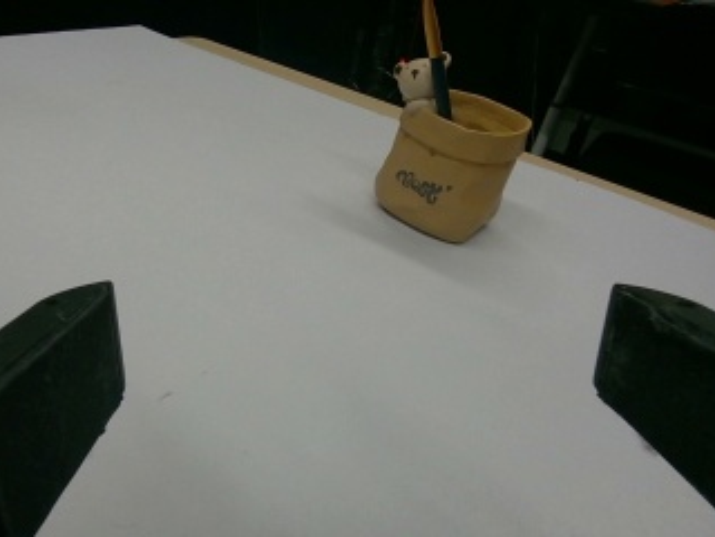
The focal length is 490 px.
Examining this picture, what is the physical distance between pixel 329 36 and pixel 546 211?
1431 millimetres

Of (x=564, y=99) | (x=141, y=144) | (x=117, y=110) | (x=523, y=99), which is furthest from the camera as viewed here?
(x=523, y=99)

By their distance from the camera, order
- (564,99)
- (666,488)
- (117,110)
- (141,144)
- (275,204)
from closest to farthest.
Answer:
(666,488), (275,204), (141,144), (117,110), (564,99)

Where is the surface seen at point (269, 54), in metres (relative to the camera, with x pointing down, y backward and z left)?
(-0.725, -1.624, 0.300)

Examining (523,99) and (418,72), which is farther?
(523,99)

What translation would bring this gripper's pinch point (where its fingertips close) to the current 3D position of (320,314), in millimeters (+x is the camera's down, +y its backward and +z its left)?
(17, -137, 18)

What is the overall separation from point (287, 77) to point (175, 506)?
0.58 meters

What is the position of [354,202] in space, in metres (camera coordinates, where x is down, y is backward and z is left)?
(-0.047, -0.350, 0.003)

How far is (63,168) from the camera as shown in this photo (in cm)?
32.0

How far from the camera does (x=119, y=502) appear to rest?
0.515ft

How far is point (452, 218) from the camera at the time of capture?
1.024 ft

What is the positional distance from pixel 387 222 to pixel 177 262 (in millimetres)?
143

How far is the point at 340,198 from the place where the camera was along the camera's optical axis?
0.35 meters

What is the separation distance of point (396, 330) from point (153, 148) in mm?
245

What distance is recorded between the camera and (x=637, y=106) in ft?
4.78

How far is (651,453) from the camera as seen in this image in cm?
21.8

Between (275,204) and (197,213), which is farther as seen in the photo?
(275,204)

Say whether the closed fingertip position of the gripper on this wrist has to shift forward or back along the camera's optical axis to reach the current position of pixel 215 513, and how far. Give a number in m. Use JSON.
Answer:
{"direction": "forward", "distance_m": 0.048}

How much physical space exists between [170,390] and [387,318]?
11.3 cm

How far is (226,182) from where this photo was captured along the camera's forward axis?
0.34 m

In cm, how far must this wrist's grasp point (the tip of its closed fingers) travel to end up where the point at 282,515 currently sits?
9.8

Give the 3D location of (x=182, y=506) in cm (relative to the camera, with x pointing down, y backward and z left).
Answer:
(8.1, -16.0, 6.0)

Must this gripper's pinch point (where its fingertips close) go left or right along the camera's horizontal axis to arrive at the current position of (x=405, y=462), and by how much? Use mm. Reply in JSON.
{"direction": "right", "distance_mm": 20}

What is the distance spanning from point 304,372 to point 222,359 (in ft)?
0.12

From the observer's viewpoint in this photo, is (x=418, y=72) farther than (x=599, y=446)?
Yes

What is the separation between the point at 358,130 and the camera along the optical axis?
1.520 feet

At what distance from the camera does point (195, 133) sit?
0.40 meters
